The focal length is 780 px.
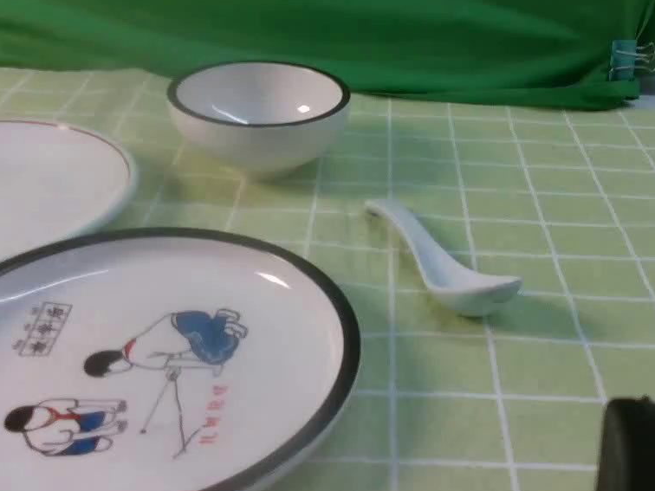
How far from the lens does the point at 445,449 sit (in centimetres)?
31.3

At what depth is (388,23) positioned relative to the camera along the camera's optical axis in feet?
2.057

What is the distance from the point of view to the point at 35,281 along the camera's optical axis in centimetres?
39.4

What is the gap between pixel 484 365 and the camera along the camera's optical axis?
35.5 centimetres

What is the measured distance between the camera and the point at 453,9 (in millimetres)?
616

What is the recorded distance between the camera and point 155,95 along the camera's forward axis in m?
0.617

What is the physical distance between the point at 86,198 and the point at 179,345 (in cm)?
14.7

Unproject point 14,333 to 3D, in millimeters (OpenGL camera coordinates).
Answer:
(-139, -40, -376)

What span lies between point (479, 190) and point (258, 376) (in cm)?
21.8

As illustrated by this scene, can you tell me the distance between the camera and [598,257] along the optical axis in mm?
428

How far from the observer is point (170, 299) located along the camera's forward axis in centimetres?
39.4

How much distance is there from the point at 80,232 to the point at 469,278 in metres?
0.202

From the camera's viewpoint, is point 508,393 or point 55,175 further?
point 55,175

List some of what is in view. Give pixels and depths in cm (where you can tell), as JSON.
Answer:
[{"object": "spoon", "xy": [444, 263], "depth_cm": 40.9}, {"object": "black-rimmed bowl", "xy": [260, 117]}, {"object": "picture plate", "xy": [111, 380], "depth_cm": 34.8}, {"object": "checked cloth", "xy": [638, 268], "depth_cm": 41.7}]

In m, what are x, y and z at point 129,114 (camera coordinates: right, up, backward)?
(-0.141, 0.094, -0.590)

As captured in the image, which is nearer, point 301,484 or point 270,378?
point 301,484

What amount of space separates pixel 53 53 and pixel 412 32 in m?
0.284

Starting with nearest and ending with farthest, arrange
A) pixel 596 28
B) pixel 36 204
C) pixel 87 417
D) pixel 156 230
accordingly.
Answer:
pixel 87 417 < pixel 156 230 < pixel 36 204 < pixel 596 28
